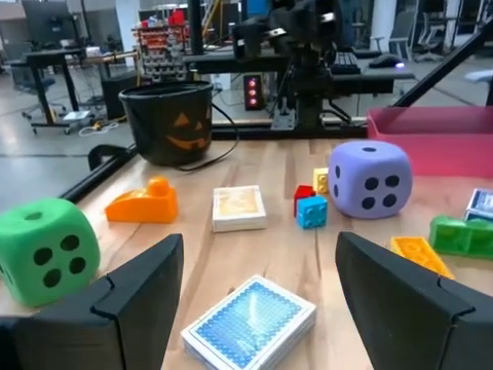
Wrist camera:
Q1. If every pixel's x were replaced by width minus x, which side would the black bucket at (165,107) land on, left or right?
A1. right

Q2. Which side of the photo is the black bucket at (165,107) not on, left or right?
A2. right

